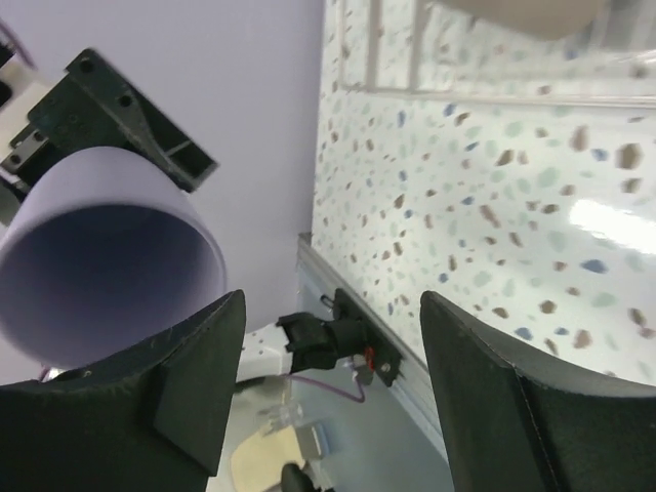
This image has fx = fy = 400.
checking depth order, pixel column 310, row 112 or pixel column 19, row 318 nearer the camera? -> pixel column 19, row 318
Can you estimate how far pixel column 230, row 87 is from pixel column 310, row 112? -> approximately 6.2 inches
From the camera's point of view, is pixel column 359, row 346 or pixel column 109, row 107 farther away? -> pixel column 359, row 346
